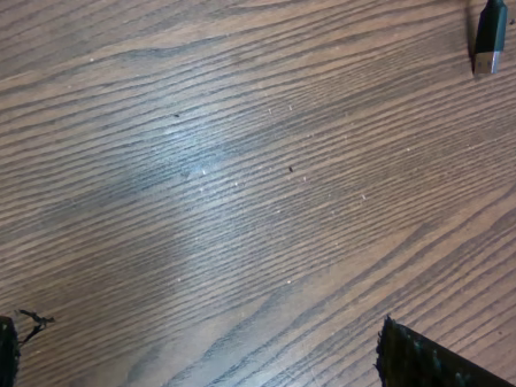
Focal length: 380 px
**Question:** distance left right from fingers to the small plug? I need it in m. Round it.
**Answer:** right: 0.18 m

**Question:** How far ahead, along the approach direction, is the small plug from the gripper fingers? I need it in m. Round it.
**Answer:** about 0.18 m

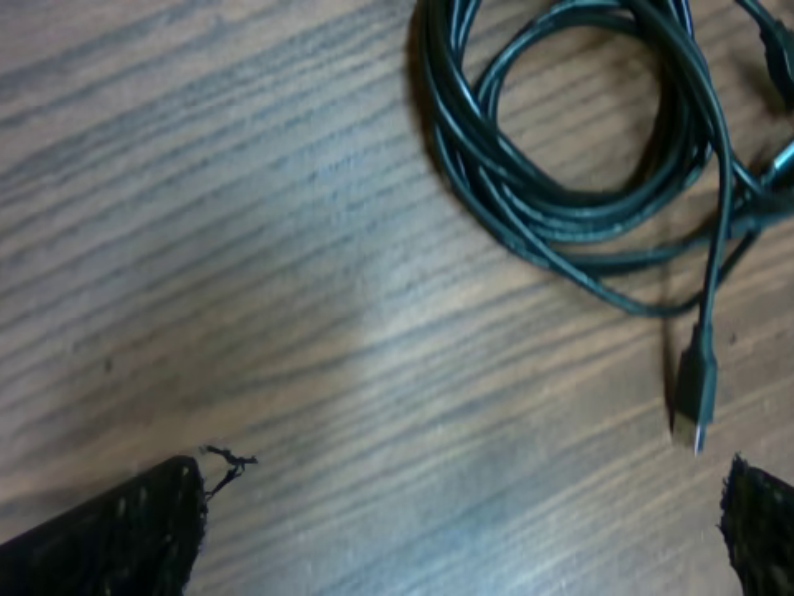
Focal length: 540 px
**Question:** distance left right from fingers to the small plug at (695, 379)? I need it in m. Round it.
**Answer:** right: 0.08 m

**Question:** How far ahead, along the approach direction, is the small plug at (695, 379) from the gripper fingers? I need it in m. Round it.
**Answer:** about 0.09 m

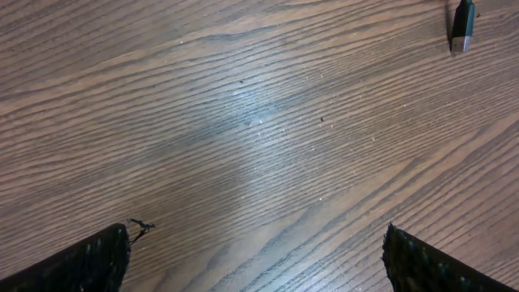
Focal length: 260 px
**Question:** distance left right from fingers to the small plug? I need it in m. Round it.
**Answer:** right: 0.18 m

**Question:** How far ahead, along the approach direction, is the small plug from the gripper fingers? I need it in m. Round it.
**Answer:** about 0.18 m

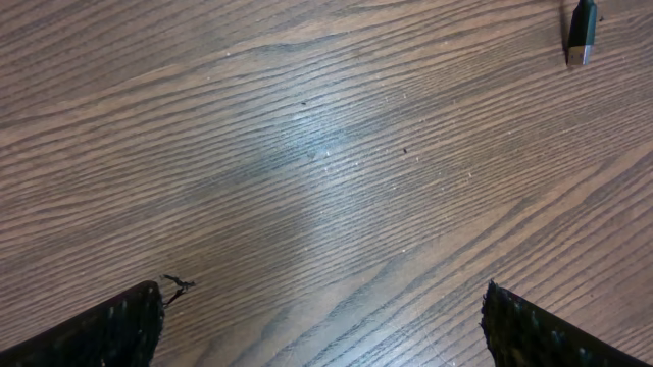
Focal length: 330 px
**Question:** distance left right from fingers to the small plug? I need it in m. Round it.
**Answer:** right: 0.18 m

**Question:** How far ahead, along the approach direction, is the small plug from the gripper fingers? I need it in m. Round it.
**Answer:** about 0.18 m

